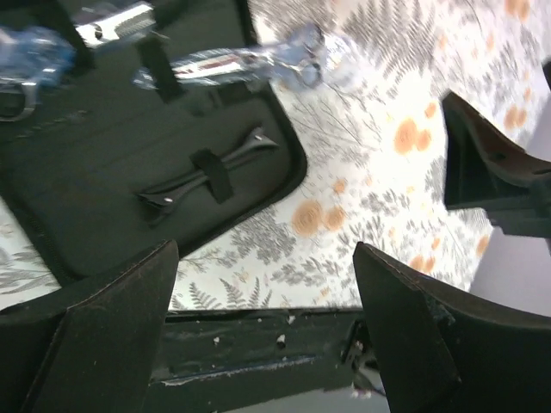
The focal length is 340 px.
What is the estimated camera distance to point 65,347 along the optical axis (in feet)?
0.225

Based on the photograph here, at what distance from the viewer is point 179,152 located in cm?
26.9

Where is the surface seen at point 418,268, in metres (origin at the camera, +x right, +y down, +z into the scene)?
(0.239, 0.094, 0.535)

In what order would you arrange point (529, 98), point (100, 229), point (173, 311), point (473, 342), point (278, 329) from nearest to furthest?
point (473, 342)
point (100, 229)
point (173, 311)
point (278, 329)
point (529, 98)

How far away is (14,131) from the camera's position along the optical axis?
0.204m

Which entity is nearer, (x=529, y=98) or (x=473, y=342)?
(x=473, y=342)

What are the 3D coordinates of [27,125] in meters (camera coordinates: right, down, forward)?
(-0.150, -0.052, 0.207)

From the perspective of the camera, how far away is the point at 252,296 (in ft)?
1.174

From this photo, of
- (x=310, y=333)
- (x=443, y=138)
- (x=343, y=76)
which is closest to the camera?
(x=343, y=76)

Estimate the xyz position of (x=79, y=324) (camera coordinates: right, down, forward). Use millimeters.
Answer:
(-42, 26, 74)

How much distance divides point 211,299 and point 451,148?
0.245 m

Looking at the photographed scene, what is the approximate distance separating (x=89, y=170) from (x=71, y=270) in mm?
71

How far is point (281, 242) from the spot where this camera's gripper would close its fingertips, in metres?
0.210

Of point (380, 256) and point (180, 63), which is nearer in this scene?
point (380, 256)

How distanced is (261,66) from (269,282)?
0.216m

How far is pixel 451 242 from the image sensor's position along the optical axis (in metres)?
0.570

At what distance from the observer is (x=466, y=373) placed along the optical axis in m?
0.067

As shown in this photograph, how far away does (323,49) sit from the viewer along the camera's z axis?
0.317 meters

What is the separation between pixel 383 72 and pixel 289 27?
0.133 m

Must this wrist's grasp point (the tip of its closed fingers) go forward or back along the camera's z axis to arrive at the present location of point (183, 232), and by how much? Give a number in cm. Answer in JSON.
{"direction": "forward", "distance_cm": 11.5}

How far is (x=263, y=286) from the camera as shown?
0.363m

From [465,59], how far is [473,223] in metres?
0.290

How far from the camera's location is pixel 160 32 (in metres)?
0.235

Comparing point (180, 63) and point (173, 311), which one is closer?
point (180, 63)

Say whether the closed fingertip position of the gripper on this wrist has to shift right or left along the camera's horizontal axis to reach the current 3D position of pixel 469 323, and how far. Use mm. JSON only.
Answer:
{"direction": "right", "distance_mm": 41}

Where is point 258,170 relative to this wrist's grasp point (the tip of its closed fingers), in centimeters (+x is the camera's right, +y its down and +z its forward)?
(-0.7, -5.0, 13.1)

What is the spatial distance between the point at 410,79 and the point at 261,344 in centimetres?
35.6
